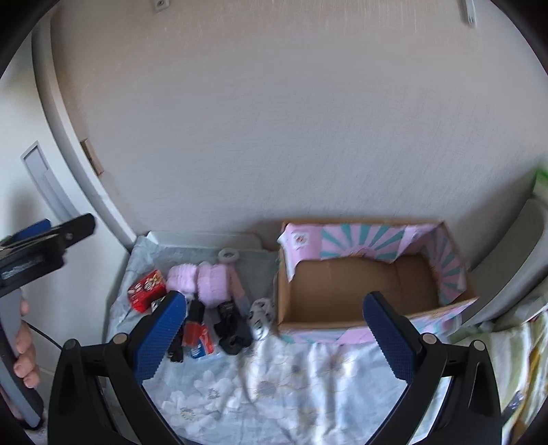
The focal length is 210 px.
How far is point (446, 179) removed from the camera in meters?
0.25

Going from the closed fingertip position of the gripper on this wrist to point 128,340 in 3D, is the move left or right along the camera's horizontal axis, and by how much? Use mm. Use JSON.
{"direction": "left", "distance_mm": 58}

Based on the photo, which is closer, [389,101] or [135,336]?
[135,336]

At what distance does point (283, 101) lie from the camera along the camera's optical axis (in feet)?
0.70

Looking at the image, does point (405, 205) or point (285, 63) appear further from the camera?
point (405, 205)

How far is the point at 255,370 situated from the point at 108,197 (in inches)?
16.78

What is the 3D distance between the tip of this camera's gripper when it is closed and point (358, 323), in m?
0.14

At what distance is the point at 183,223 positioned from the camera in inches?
15.96

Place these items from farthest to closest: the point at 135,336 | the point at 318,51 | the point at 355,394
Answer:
1. the point at 355,394
2. the point at 318,51
3. the point at 135,336

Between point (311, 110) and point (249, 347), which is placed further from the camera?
point (249, 347)

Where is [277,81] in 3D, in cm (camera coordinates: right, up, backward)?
(0.6, 16.6, -19.5)

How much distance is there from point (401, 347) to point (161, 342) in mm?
102

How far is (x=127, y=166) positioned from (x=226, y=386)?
1.339 ft

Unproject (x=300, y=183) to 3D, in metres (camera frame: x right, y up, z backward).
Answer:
(0.041, 0.067, -0.303)

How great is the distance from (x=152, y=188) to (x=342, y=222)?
34.2cm

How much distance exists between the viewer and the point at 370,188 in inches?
11.43

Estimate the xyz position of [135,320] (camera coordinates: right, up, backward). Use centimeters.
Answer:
(-26.7, -17.9, -31.6)

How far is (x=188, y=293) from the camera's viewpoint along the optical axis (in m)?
0.33

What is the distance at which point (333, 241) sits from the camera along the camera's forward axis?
1.108ft

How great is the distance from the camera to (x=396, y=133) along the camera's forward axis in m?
0.22

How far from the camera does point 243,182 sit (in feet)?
1.04

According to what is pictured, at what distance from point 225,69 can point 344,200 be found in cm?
25.2

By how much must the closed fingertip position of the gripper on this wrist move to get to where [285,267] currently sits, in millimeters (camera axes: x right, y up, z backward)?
(19, -23, -187)

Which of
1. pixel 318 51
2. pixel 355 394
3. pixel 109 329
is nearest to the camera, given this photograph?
pixel 318 51

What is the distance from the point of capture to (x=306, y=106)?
0.709ft

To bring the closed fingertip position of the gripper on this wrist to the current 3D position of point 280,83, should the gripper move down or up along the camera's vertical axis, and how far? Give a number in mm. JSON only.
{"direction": "up", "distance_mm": 201}

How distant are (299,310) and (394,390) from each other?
21.5 centimetres
